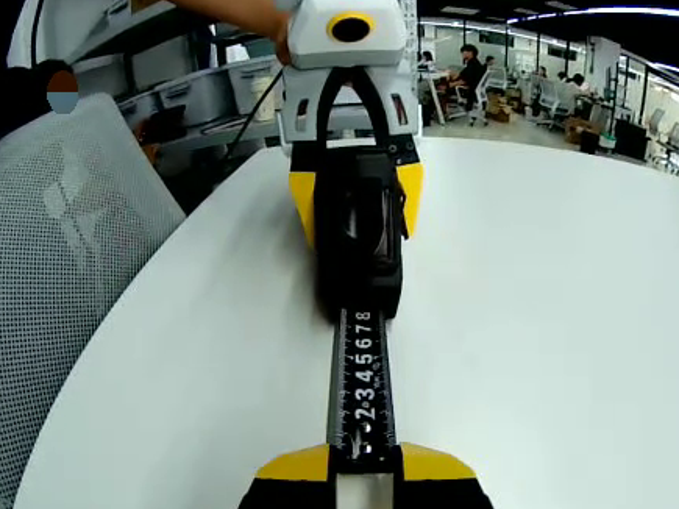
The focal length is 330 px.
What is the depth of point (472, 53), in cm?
349.8
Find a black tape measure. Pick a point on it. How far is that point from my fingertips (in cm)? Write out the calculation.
Where the fingertips would meet: at (379, 440), depth ≈ 12.5 cm
Black tape measure: at (361, 416), depth ≈ 13.0 cm
Ahead = object depth − fingertip depth = 13.0 − 12.5 = 0.5 cm
Right of the fingertips ≈ -0.8 cm
Down from the fingertips ≈ -0.9 cm
Straight-line distance = √(ahead² + right² + down²) = √(0.5² + (-0.8)² + (-0.9)²) = 1.3 cm
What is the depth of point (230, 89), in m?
1.14
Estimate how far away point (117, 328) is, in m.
0.19
